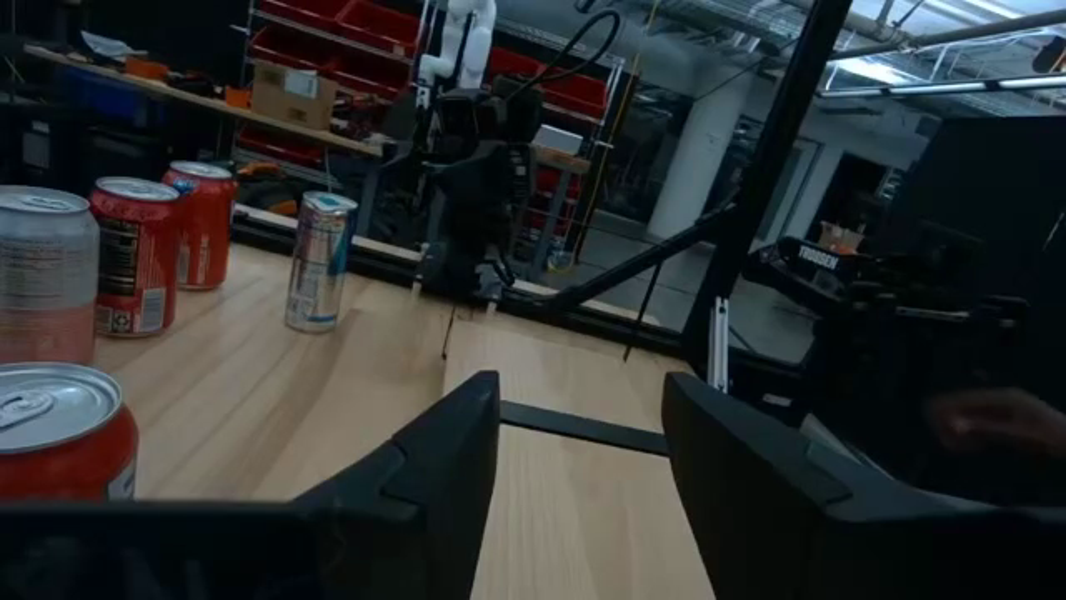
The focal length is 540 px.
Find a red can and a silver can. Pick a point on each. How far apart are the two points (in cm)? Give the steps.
Red can: pixel (205, 184), depth ≈ 52.9 cm
Silver can: pixel (327, 210), depth ≈ 51.5 cm
Difference in the image plane ≈ 13.0 cm
Depth difference = 52.9 − 51.5 = 1.4 cm
Total distance = √(difference in the image plane² + depth difference²) = √(13.0² + 1.4²) = 13.1 cm
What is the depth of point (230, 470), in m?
0.348
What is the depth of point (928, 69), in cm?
411.4
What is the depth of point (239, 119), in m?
2.727
